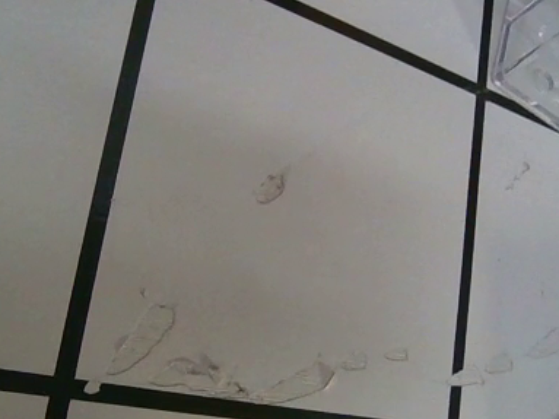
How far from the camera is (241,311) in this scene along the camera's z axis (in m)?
0.128

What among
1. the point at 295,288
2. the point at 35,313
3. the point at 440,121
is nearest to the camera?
the point at 35,313

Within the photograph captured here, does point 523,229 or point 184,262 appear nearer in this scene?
point 184,262

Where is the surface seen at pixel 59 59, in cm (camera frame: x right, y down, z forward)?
(-4.5, -3.1, 12.2)

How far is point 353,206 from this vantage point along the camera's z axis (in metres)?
0.147

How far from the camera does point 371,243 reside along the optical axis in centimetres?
14.8

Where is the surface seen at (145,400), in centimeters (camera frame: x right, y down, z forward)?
(-2.8, 3.9, 11.5)

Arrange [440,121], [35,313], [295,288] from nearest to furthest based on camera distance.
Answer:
1. [35,313]
2. [295,288]
3. [440,121]

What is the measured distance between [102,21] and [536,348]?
14.5 cm

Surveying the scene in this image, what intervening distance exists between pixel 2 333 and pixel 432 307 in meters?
0.104

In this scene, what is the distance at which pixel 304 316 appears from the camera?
0.135 metres

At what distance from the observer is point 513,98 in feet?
0.596

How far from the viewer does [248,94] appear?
14.0 centimetres

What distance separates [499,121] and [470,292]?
2.13 inches

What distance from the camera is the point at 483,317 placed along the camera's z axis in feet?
0.524

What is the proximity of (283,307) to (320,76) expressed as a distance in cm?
6.0

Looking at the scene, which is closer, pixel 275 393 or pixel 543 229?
pixel 275 393

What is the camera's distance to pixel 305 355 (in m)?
0.133

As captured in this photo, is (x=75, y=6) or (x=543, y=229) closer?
(x=75, y=6)

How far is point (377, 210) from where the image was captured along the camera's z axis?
0.150 metres

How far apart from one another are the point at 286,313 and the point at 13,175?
0.213 ft

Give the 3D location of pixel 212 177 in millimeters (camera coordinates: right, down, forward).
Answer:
(-15, -7, 132)

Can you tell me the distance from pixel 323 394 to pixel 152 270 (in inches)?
1.96
